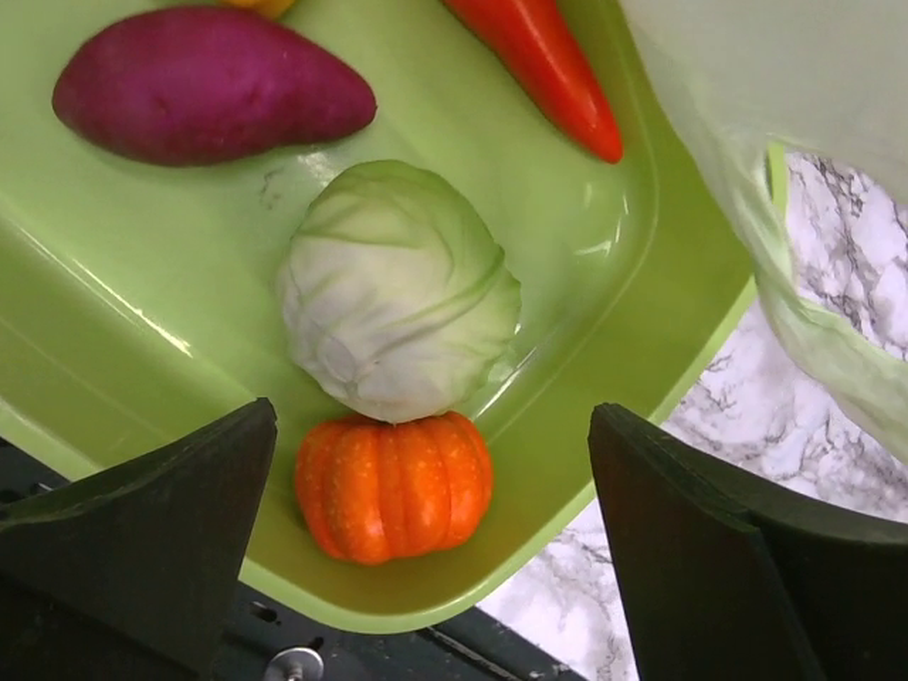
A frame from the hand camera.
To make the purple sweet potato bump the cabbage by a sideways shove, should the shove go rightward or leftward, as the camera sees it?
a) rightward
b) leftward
a)
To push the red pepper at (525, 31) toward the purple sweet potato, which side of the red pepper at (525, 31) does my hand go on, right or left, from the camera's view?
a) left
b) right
b)
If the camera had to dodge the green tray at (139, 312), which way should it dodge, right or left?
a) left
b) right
b)
